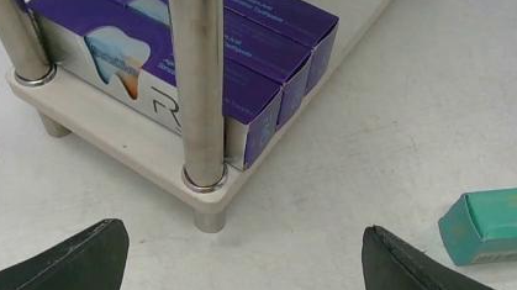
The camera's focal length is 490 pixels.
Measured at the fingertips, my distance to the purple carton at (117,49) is 209 millimeters.
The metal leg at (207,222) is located 204 millimeters from the end effector's fingertips.
